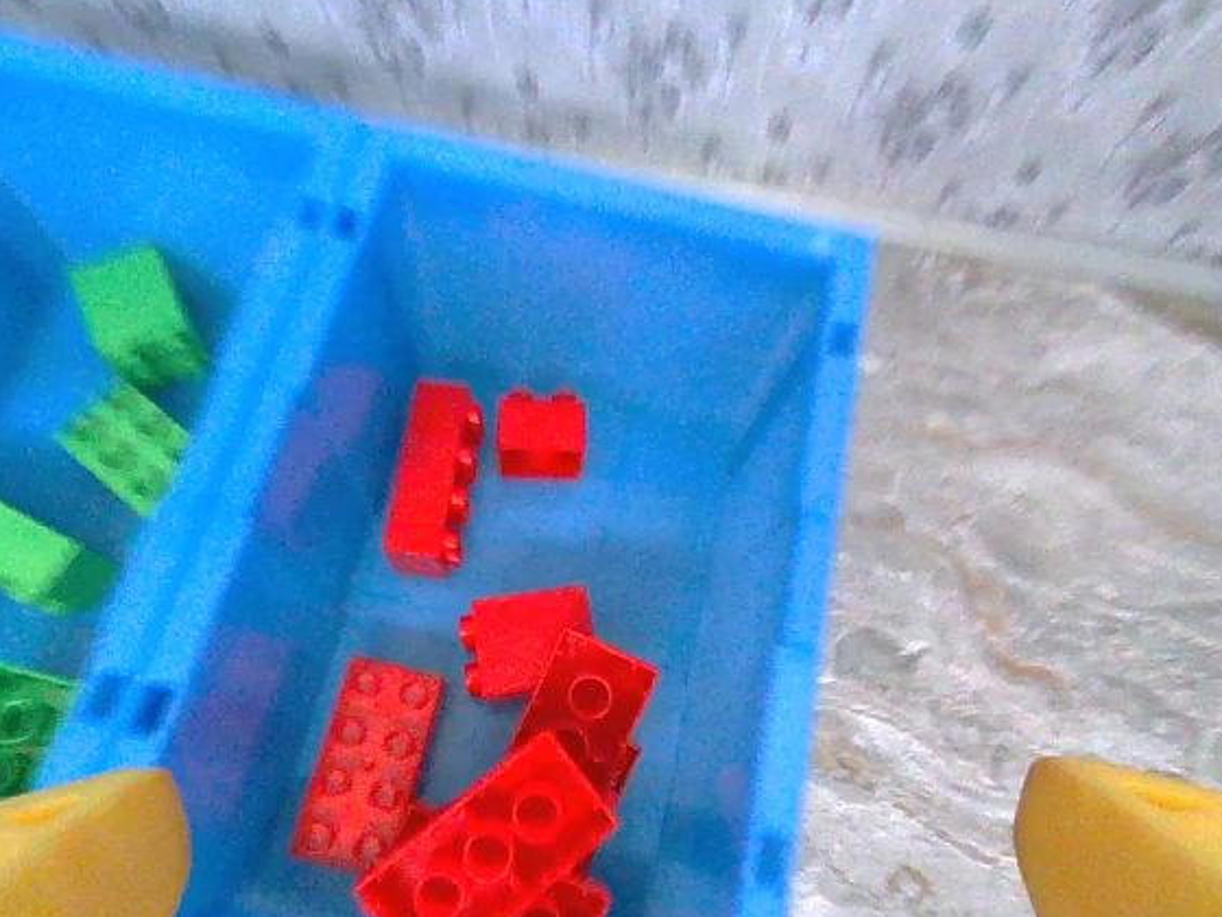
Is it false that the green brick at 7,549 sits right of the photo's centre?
yes
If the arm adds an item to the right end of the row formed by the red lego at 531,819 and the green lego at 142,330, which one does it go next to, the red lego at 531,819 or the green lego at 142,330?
the red lego
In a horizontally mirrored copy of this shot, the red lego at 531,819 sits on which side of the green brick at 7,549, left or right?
left
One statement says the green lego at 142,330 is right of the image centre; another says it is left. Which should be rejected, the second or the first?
the first
